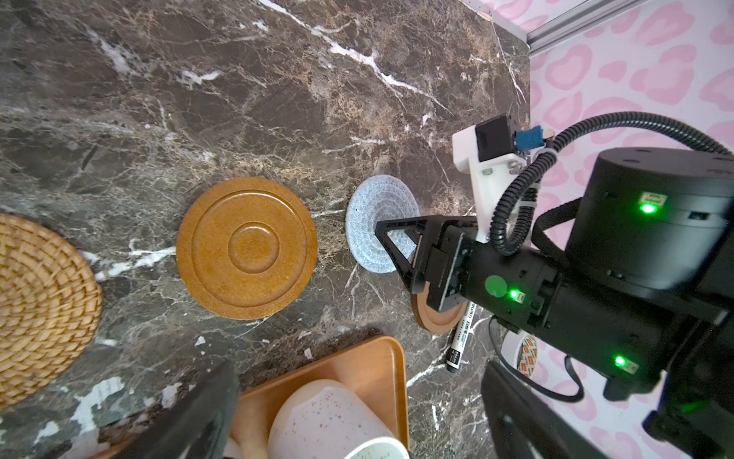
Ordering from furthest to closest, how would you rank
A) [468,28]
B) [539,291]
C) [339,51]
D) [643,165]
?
[468,28] > [339,51] > [539,291] > [643,165]

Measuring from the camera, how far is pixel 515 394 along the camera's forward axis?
77 mm

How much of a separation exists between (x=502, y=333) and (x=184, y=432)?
0.509m

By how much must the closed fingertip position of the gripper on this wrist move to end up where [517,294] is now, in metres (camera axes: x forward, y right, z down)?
(0.084, 0.111, -0.008)

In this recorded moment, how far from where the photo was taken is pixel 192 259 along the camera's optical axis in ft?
0.617

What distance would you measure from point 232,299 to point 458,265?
7.05 inches

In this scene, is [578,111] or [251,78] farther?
[578,111]

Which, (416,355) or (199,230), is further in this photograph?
(416,355)

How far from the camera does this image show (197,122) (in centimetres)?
19.6

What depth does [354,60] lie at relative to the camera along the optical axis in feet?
0.893

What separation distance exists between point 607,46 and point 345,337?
2.088 ft

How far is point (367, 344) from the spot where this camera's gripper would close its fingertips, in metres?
0.188

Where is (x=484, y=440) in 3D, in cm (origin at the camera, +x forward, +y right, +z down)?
(43.2, 21.4, 33.3)

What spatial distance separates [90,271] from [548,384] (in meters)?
0.778

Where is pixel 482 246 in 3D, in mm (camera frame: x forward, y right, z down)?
(201, 97, 13)

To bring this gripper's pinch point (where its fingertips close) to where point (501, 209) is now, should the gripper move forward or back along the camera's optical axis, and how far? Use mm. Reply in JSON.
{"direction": "forward", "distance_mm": 69}

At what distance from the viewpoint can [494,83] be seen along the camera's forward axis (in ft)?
1.389

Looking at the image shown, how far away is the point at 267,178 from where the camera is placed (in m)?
0.215

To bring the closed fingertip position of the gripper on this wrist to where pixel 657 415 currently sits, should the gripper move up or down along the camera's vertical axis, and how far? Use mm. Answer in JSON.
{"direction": "down", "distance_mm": 36}

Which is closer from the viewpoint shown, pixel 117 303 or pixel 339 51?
pixel 117 303

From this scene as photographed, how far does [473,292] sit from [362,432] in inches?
4.93

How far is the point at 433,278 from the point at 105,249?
0.230m

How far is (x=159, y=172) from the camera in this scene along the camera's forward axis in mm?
184

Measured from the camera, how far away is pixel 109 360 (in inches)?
6.77

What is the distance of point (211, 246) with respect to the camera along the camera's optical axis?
19.6 cm

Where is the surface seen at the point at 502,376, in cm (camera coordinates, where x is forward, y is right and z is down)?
(8.4, 4.7, 4.5)

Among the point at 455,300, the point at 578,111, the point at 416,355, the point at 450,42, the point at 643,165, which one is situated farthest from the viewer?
the point at 578,111
